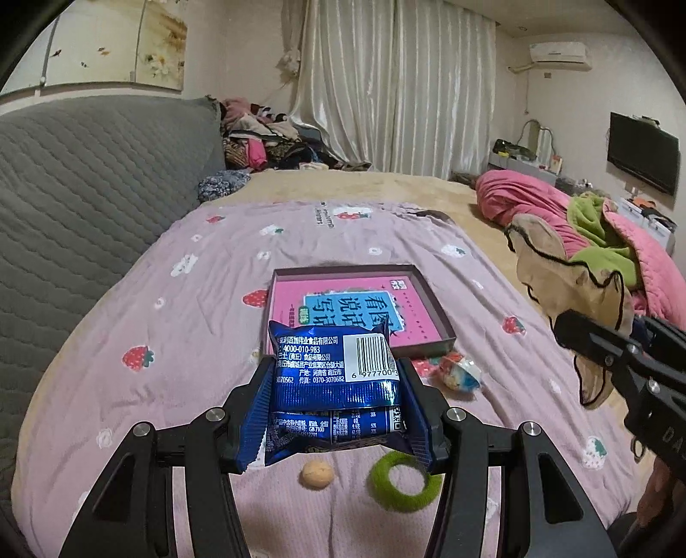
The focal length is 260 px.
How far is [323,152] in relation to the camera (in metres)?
2.140

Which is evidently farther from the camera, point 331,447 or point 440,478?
point 440,478

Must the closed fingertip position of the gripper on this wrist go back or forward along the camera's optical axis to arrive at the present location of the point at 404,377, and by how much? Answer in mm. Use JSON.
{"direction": "back", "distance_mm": 28}

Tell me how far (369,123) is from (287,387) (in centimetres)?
281.2

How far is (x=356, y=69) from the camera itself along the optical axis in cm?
189.9

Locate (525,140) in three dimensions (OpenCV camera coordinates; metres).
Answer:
(2.410, -1.991, 2.354)

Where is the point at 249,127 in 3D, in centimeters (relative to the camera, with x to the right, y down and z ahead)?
(-64.8, -120.5, 156.7)

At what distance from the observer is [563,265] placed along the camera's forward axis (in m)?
0.088

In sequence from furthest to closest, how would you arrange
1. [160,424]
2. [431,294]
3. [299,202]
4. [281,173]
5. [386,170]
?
[386,170] → [281,173] → [299,202] → [431,294] → [160,424]

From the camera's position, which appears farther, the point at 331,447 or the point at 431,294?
the point at 431,294

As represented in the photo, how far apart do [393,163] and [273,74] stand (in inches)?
62.77

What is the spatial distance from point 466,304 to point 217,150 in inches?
63.53

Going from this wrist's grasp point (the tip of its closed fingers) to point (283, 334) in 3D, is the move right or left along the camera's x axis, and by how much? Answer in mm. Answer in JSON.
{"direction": "left", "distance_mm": 25}

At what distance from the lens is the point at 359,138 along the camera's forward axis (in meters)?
2.353

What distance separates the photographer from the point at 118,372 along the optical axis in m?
0.308

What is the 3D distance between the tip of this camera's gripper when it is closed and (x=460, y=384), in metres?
0.266

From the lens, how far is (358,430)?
91 millimetres

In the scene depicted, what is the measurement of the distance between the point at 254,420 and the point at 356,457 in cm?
24.4

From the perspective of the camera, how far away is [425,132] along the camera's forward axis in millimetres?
2359

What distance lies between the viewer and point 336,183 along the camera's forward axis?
1.305 metres

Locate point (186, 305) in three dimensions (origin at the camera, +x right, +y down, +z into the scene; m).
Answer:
(-0.303, 0.023, 0.465)

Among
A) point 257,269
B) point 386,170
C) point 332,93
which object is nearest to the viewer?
point 257,269

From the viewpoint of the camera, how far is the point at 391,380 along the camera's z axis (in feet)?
0.336

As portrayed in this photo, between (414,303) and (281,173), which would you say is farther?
(281,173)

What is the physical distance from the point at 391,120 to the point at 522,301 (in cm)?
250.0

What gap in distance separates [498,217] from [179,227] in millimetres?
1175

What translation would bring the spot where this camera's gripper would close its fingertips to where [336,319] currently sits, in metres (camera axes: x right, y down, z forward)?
(-0.003, 0.011, 0.337)
